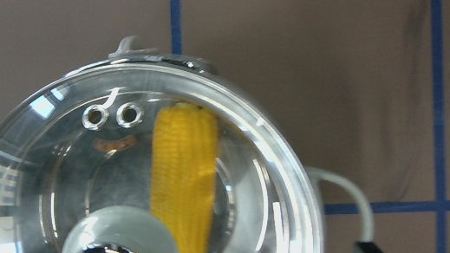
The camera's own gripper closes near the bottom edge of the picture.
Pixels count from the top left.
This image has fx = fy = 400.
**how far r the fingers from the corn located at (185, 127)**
14 cm

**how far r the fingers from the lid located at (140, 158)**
21 cm

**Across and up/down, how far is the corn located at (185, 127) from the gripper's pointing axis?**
left 2 cm; up 3 cm

